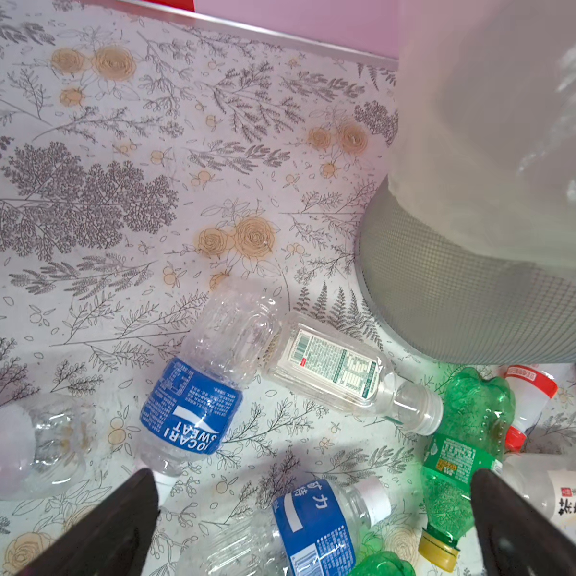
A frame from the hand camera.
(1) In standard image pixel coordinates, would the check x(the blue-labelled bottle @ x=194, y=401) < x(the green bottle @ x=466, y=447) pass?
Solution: yes
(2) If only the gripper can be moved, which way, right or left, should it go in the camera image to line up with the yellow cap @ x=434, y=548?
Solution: right
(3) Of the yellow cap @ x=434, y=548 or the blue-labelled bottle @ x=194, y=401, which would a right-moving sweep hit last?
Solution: the yellow cap
